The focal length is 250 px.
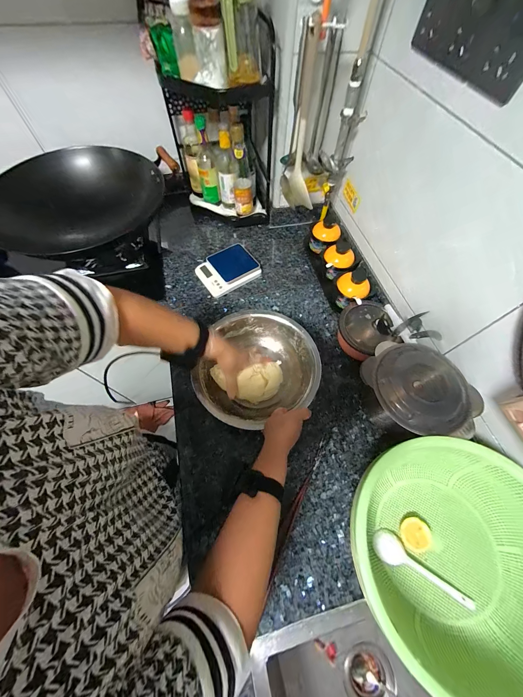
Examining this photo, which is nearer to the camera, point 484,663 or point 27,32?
point 484,663

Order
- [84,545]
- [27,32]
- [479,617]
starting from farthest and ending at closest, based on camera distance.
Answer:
1. [27,32]
2. [479,617]
3. [84,545]

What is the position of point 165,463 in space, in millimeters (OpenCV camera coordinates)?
(-189, 227, 488)

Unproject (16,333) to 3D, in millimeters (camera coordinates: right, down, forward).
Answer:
(-205, -13, 206)

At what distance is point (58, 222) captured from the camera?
766 mm

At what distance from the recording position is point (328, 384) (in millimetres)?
632

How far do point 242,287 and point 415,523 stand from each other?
68.8 centimetres

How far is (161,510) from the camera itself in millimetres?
344

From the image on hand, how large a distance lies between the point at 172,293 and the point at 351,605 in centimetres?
82.5

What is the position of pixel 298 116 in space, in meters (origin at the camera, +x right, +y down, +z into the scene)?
(0.090, -0.565, 0.602)

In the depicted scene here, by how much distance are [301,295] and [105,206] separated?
2.266 ft

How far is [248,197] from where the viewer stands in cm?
82.2

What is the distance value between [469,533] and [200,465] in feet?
1.75

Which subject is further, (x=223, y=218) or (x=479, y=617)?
(x=223, y=218)

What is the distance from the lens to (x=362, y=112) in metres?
0.61

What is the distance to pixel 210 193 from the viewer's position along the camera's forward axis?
88.3 cm

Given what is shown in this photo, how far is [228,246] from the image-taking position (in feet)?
2.66

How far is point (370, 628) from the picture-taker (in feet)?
1.92

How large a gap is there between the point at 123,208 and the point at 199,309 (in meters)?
0.43

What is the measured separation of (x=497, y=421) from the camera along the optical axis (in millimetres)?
449

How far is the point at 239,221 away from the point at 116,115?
0.53 metres

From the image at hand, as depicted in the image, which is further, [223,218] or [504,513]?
[223,218]

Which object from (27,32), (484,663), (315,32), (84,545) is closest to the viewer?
(84,545)
